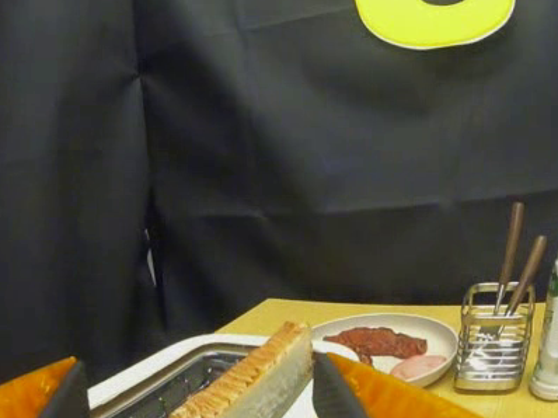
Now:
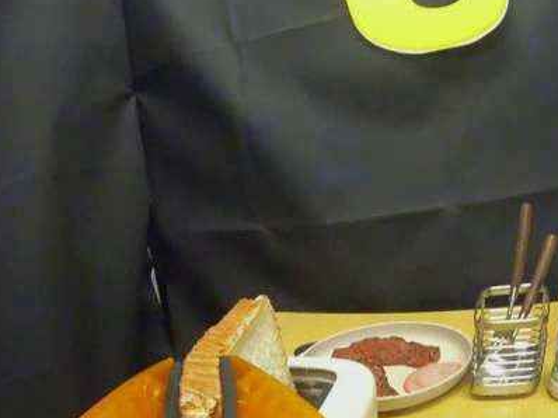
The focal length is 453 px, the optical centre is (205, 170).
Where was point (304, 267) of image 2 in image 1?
[300, 255]
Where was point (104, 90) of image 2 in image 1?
[110, 71]
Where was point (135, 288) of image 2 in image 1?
[131, 269]
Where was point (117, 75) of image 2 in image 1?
[123, 56]
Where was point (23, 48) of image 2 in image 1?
[31, 28]
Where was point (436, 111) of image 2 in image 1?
[437, 107]
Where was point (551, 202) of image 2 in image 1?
[545, 203]
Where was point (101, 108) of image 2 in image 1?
[106, 90]
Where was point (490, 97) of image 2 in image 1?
[490, 96]
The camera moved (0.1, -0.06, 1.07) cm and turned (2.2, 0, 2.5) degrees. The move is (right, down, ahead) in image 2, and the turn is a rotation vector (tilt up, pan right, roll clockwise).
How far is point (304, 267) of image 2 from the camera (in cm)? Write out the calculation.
Match in image 1: (300, 255)
Lens distortion: too large to triangulate
Estimated depth: about 72.3 cm
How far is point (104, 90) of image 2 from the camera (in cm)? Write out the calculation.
Match in image 1: (110, 71)
Lens distortion: too large to triangulate
Estimated depth: about 80.4 cm
